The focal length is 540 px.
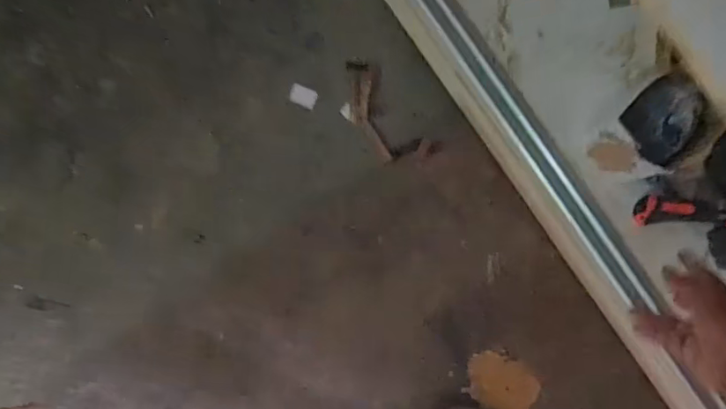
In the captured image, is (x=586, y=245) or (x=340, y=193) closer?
(x=586, y=245)

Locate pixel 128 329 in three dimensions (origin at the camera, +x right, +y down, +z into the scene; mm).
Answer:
(-387, 206, 898)

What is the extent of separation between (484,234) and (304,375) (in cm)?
37.2

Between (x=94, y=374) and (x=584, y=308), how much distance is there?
2.633 feet

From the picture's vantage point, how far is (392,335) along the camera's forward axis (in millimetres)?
882

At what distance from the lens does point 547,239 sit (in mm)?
871

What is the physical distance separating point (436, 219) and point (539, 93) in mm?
244

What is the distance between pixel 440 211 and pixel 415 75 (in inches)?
8.89

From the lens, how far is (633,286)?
2.493 ft

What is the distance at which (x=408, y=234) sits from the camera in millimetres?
880

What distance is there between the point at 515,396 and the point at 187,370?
21.11 inches

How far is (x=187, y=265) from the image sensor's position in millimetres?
920

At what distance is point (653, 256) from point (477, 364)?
31.0 cm

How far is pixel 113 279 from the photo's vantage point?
0.91 m

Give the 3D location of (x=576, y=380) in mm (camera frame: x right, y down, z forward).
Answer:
(353, 291, 900)

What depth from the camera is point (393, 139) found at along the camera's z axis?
895mm

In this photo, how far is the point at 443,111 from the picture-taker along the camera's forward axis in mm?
888

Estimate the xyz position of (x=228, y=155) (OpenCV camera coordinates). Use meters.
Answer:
(-0.229, -0.084, 0.930)

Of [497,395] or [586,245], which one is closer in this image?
[586,245]

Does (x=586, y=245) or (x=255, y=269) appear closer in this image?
(x=586, y=245)

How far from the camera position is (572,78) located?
786 millimetres
